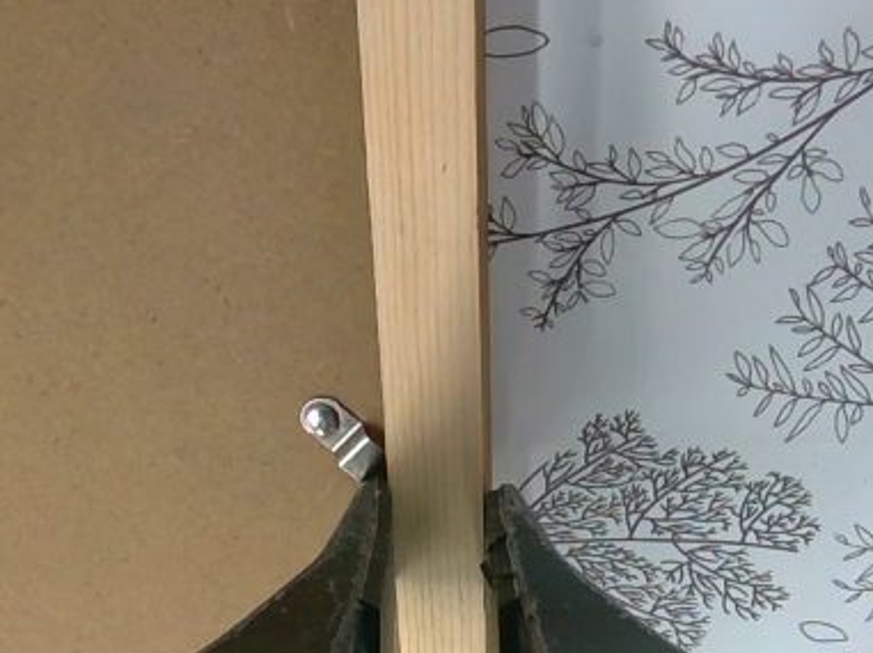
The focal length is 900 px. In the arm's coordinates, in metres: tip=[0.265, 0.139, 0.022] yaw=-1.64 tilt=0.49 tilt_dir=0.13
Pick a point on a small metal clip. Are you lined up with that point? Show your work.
Small metal clip: pixel (328, 420)
Going straight down, the gripper lands at: (441, 507)
Offset right in the image ≈ -0.020 m
Offset up in the image ≈ 0.013 m
Image right, in the arm's axes = (cos(yaw), sin(yaw)) = (cos(-1.64), sin(-1.64)) = (-0.069, -0.998)
Image up, in the arm's axes = (-sin(yaw), cos(yaw)) = (0.998, -0.069)
Move = offset right * image right + offset up * image up = -0.020 * (-0.069, -0.998) + 0.013 * (0.998, -0.069) = (0.014, 0.019) m
Target = tip + move = (0.265, 0.139) + (0.014, 0.019) = (0.279, 0.158) m
Length of the move = sqrt(0.014^2 + 0.019^2) = 0.024 m
Lined up (within 0.02 m)? 0.024 >= 0.02, so no
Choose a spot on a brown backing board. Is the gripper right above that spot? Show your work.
Brown backing board: pixel (49, 248)
Going straight down, the gripper lands at: (441, 507)
Offset right in the image ≈ -0.063 m
Offset up in the image ≈ 0.042 m
Image right, in the arm's axes = (cos(yaw), sin(yaw)) = (cos(-1.64), sin(-1.64)) = (-0.069, -0.998)
Image up, in the arm's axes = (-sin(yaw), cos(yaw)) = (0.998, -0.069)
Move = offset right * image right + offset up * image up = -0.063 * (-0.069, -0.998) + 0.042 * (0.998, -0.069) = (0.046, 0.060) m
Target = tip + move = (0.265, 0.139) + (0.046, 0.060) = (0.311, 0.199) m
Length of the move = sqrt(0.046^2 + 0.060^2) = 0.076 m
Lined up (within 0.02 m)? 0.076 >= 0.02, so no
